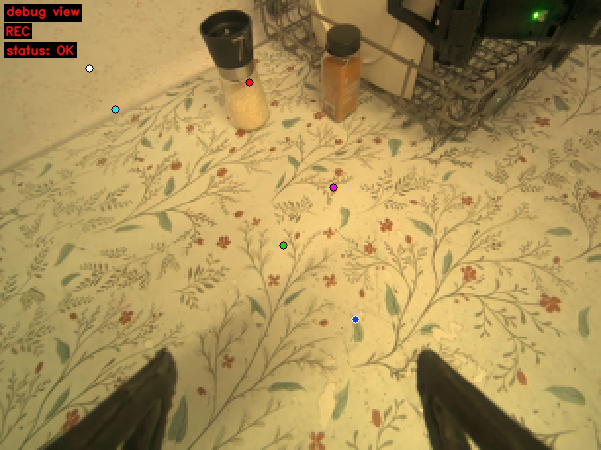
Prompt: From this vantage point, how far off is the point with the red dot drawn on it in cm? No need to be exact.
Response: approximately 34 cm

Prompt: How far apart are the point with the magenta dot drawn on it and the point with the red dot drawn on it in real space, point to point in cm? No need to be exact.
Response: approximately 18 cm

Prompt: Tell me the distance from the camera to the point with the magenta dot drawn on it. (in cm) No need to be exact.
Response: approximately 33 cm

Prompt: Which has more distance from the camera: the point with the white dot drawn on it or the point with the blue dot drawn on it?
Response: the point with the white dot drawn on it

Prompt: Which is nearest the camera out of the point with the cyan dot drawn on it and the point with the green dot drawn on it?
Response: the point with the green dot drawn on it

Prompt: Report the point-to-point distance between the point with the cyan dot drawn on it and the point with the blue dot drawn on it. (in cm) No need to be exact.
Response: approximately 54 cm

